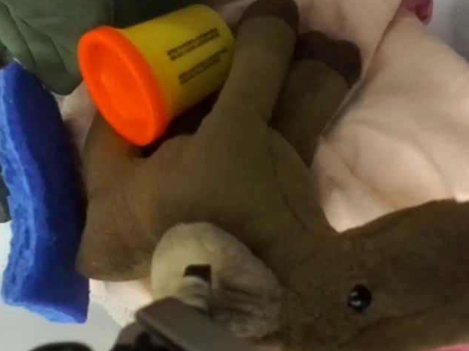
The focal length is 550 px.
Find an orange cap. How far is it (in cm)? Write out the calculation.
Pixel: (120, 80)
Edge pixels: (92, 29), (152, 140)
Size in the image = sqrt((152 - 92)^2 + (140 - 29)^2) = 126 px
Actual size ≈ 4.6 cm
Depth = focal length * actual size / size in the image = 550 * 4.6 / 126 = 20.1 cm
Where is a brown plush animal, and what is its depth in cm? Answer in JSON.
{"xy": [398, 286], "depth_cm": 14.2}
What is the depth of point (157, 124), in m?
0.211
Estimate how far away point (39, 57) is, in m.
0.237
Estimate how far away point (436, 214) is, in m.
0.146
